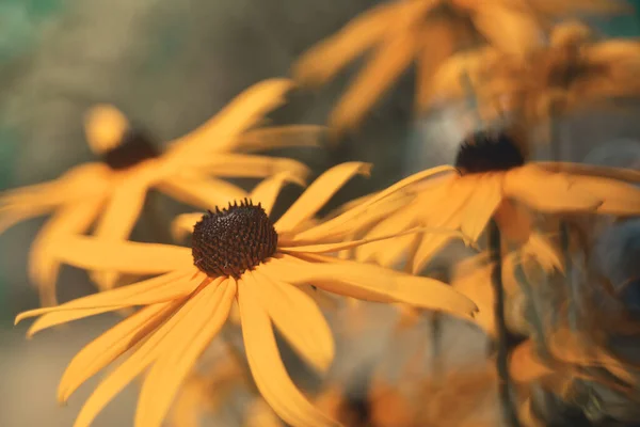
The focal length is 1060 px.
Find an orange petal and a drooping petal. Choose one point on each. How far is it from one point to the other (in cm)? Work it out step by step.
Orange petal: at (126, 295), depth: about 20.4 cm
Drooping petal: at (370, 283), depth: about 18.6 cm
Difference across the image: about 4.6 cm
Depth difference = 20.4 - 18.6 = 1.8 cm
Total distance = sqrt(difference across the image^2 + depth difference^2) = sqrt(4.6^2 + 1.8^2) = 4.9 cm
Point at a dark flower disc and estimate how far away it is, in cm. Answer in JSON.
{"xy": [233, 239], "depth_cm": 20.1}
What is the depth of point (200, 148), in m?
0.24
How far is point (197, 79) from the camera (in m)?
0.25
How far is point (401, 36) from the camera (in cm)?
22.9
